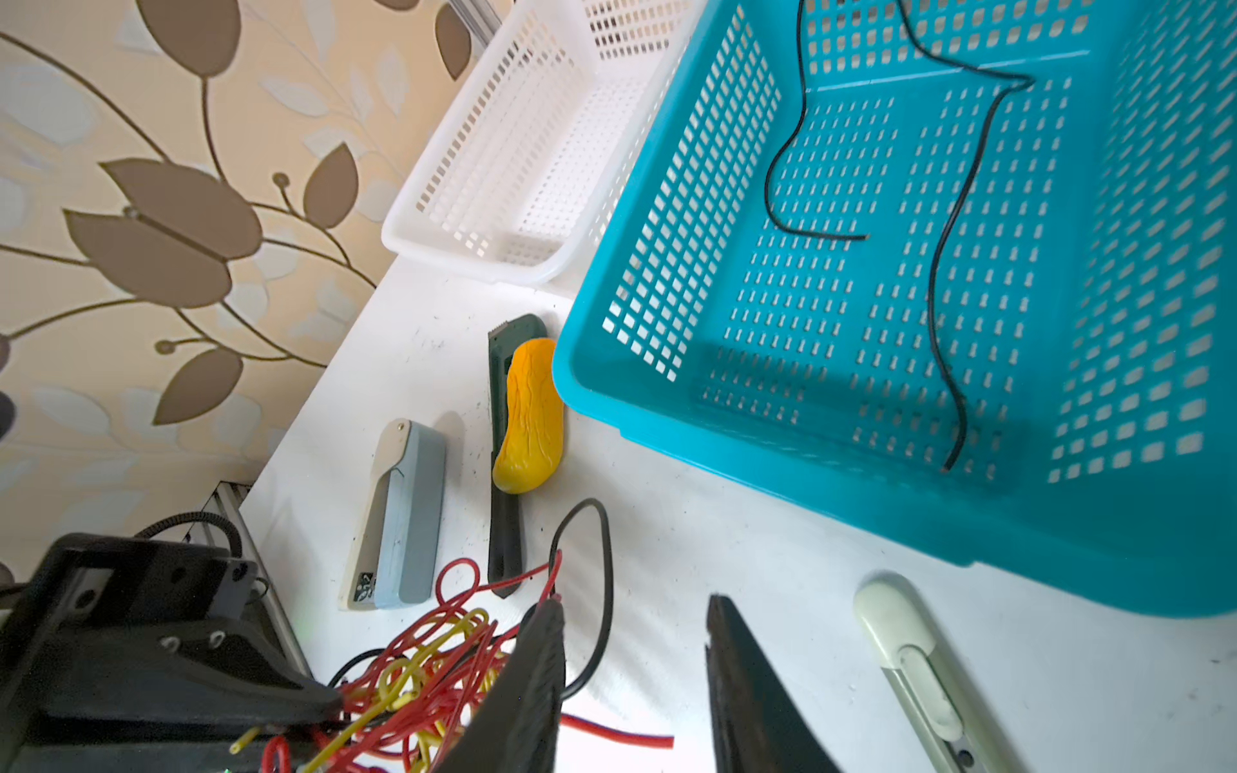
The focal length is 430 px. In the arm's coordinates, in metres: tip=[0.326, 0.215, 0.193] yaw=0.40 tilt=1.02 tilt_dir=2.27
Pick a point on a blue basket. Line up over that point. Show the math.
Blue basket: pixel (745, 344)
Where the gripper would land: (772, 619)
Offset right in the image ≈ 0.008 m, ignoring height (the point only appears left of the landing spot because of the viewpoint)
Offset up in the image ≈ 0.162 m
Image right, in the arm's axes = (cos(yaw), sin(yaw)) = (cos(0.40), sin(0.40)) = (0.921, 0.389)
Image up, in the arm's axes = (-sin(yaw), cos(yaw)) = (-0.389, 0.921)
Move = offset right × image right + offset up × image up = 0.008 × (0.921, 0.389) + 0.162 × (-0.389, 0.921) = (-0.056, 0.152) m
Target = tip + move = (0.326, 0.215) + (-0.056, 0.152) = (0.270, 0.367) m
Distance to move = √((-0.056)² + 0.152²) = 0.162 m
Lined up already (within 0.02 m)? 0.162 ≥ 0.02, so no
